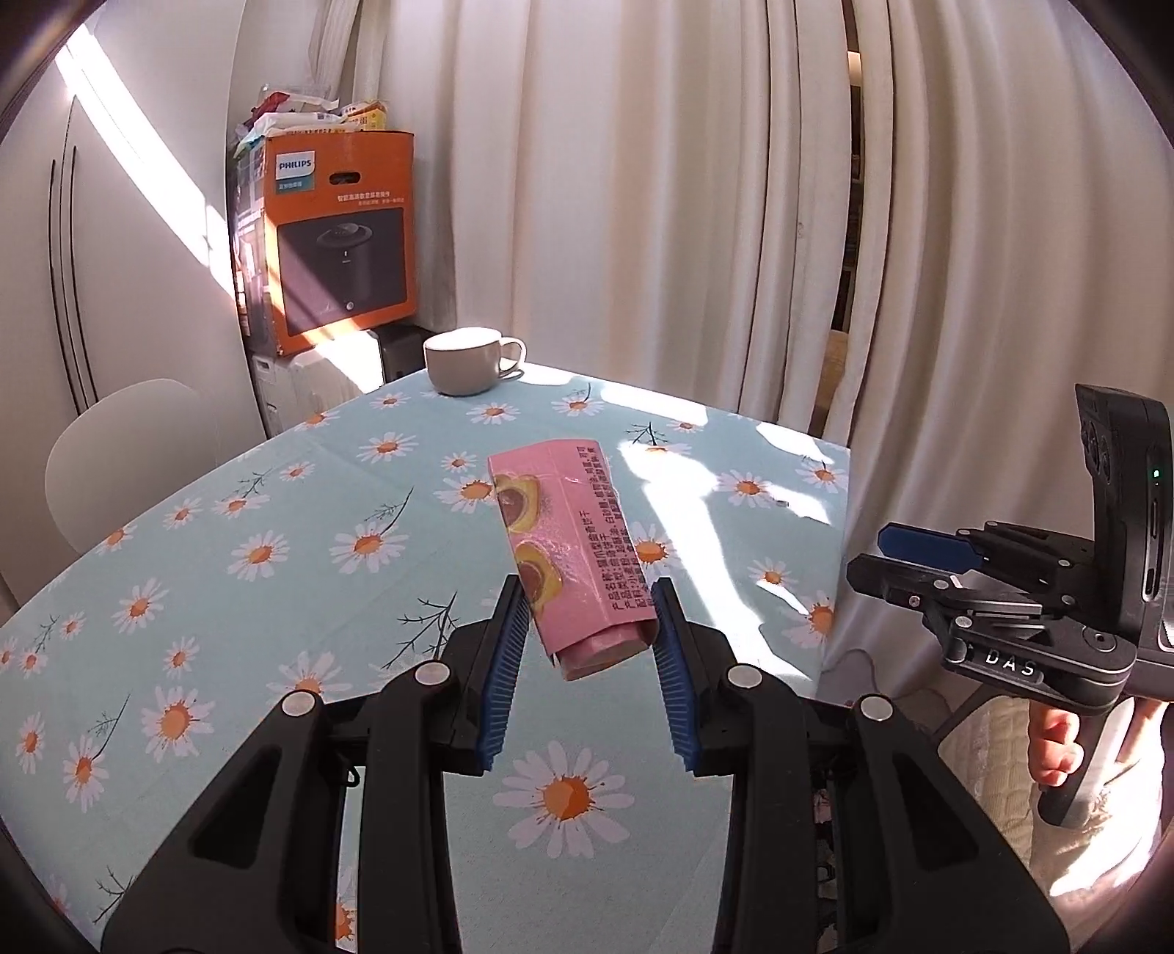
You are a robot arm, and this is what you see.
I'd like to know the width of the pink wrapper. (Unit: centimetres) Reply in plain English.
A gripper closing on the pink wrapper needs an opening of about 2.8 centimeters.
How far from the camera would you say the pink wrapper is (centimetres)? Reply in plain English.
The depth of the pink wrapper is 10.7 centimeters.
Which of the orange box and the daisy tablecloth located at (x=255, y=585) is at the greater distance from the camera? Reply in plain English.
Measured from the camera, the farther of the orange box and the daisy tablecloth is the orange box.
